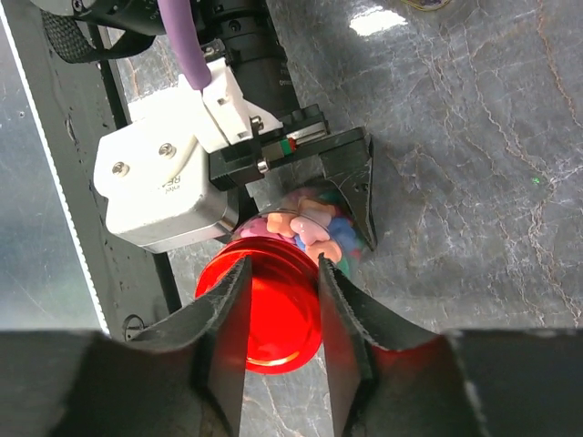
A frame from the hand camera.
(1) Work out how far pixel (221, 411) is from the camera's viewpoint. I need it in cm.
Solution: 8.7 cm
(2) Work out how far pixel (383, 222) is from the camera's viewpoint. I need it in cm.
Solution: 25.9 cm
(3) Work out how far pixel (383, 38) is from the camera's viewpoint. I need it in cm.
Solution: 22.8 cm
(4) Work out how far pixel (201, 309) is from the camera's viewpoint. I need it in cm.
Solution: 9.5 cm
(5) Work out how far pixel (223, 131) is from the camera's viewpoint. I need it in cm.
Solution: 10.3 cm
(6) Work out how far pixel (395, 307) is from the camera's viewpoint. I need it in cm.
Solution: 27.2 cm
